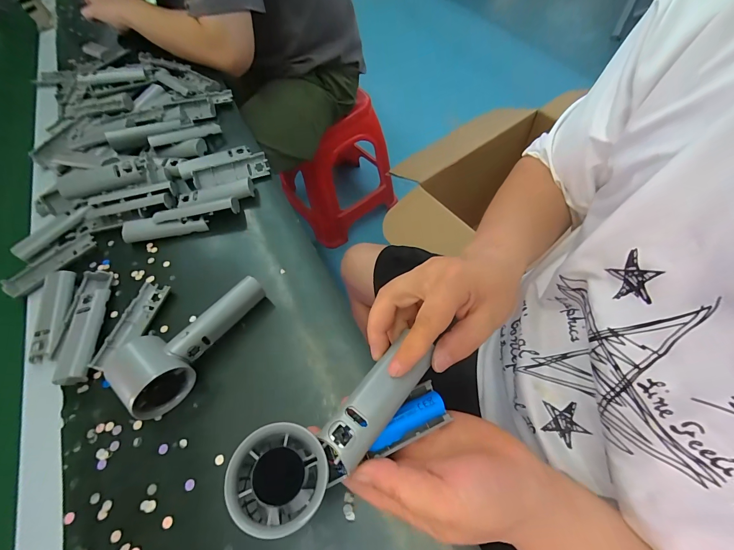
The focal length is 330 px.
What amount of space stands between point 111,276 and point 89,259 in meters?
0.056

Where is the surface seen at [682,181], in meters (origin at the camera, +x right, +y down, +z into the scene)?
(0.198, -0.059, 0.206)

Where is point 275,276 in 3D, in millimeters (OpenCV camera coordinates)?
(-111, 2, 396)

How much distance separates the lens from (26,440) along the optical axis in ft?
1.049

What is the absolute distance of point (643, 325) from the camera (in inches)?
9.33

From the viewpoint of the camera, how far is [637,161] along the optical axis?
245 mm

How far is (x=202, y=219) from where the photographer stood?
0.434 metres

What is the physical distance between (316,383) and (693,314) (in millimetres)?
297

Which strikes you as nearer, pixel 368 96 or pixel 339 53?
pixel 339 53

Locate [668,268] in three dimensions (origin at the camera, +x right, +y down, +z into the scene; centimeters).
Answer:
(20.6, -0.4, 22.3)

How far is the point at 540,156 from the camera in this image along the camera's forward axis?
378 millimetres

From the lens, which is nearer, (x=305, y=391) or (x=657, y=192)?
(x=657, y=192)

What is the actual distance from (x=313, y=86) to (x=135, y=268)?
687 mm

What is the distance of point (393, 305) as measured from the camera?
246 millimetres

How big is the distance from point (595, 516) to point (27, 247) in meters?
0.671

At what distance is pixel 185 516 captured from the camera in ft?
0.903

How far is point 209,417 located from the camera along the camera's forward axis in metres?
0.313

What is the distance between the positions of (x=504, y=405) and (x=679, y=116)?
0.288 metres

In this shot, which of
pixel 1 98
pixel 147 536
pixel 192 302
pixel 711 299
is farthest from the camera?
pixel 1 98

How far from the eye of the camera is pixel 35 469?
0.303 meters

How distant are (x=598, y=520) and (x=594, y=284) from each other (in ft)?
0.561

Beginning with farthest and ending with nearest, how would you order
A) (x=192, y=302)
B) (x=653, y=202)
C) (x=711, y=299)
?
1. (x=192, y=302)
2. (x=653, y=202)
3. (x=711, y=299)

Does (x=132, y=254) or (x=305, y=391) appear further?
(x=132, y=254)
